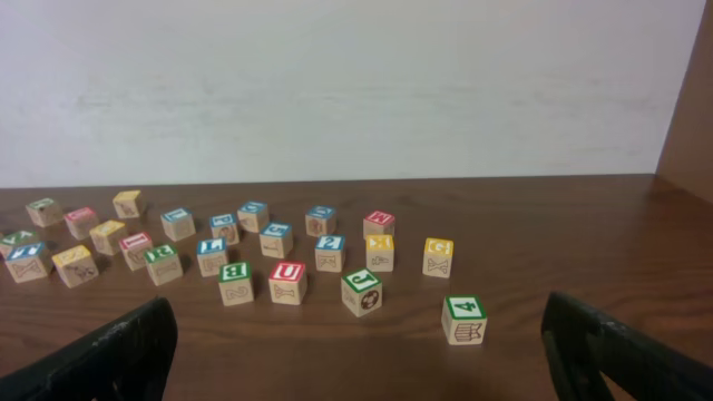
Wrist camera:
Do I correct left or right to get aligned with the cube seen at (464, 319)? Easy: right.
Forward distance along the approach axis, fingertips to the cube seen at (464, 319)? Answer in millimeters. About 165 mm.
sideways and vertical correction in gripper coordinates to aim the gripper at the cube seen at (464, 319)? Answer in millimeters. It's 93 mm to the right and 149 mm down.
